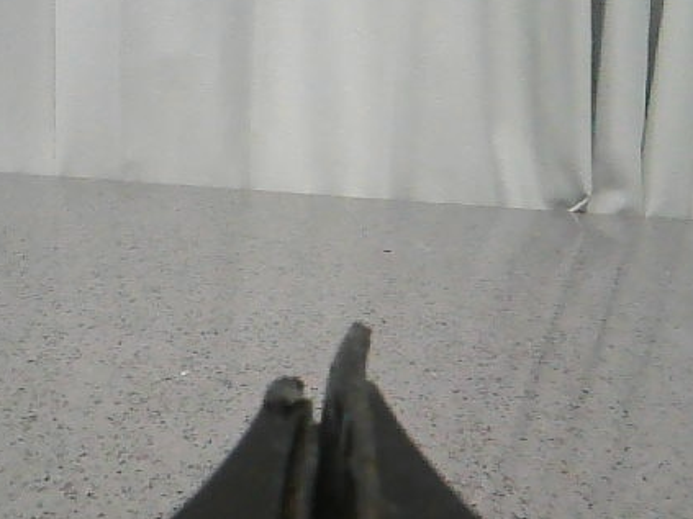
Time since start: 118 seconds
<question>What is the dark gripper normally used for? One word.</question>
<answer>Grasping</answer>
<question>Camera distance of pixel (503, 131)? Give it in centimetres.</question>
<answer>78.6 cm</answer>
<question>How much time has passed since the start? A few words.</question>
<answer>118 seconds</answer>
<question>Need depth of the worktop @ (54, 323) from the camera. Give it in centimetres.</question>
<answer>43.5 cm</answer>
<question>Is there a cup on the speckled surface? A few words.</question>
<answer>No, there isn't.</answer>
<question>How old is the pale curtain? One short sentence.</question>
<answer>I can't tell its age from the photo.</answer>
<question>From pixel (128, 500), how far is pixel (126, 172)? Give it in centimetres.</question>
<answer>53.3 cm</answer>
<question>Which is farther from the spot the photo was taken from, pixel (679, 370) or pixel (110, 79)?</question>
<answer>Pixel (110, 79)</answer>
